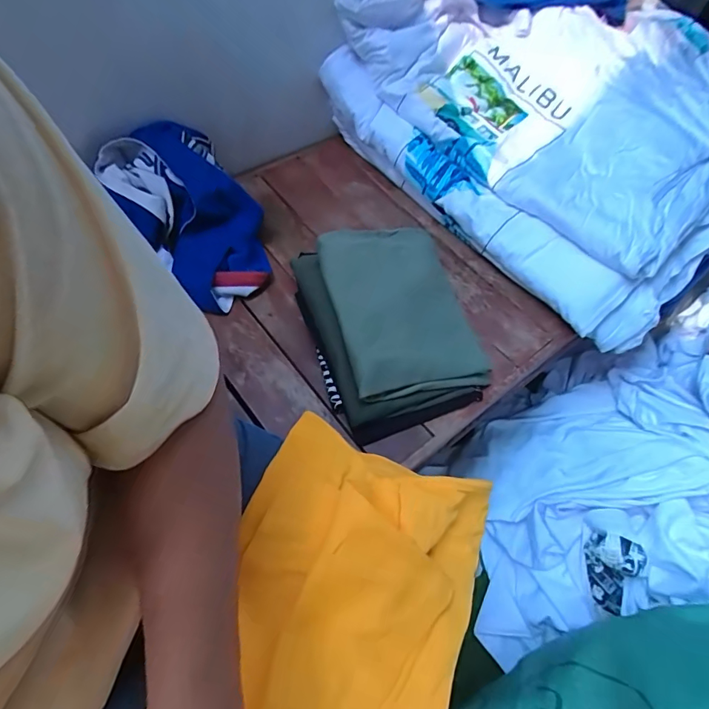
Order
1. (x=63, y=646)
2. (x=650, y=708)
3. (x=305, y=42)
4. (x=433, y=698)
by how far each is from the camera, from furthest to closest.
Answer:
(x=305, y=42)
(x=650, y=708)
(x=433, y=698)
(x=63, y=646)

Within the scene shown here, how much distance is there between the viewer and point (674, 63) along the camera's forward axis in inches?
31.21

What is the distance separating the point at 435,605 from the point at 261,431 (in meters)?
0.215

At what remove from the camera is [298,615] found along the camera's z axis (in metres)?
0.320

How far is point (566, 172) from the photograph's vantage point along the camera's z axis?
0.651 m

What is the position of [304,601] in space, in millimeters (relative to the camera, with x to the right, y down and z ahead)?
(-36, 181, 325)

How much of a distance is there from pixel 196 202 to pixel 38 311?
19.19 inches

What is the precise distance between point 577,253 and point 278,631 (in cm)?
58.0

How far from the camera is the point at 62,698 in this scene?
0.227 metres

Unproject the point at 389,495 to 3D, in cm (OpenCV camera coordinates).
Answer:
(3.0, 11.9, 37.2)

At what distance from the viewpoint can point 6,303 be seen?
0.148 meters

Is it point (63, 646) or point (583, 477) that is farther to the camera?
point (583, 477)

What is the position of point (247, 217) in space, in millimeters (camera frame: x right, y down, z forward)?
(-158, -204, 664)

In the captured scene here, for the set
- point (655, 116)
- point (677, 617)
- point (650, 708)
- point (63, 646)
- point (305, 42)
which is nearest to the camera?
point (63, 646)

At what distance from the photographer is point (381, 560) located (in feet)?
1.119

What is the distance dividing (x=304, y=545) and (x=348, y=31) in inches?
28.19

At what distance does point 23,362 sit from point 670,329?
3.789 feet

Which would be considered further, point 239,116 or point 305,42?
point 239,116

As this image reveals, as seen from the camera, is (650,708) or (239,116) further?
(239,116)

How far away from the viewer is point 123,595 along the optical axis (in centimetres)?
24.7

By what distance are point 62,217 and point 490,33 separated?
0.817 meters

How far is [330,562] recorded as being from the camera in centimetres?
33.5

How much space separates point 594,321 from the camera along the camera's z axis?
60.1cm
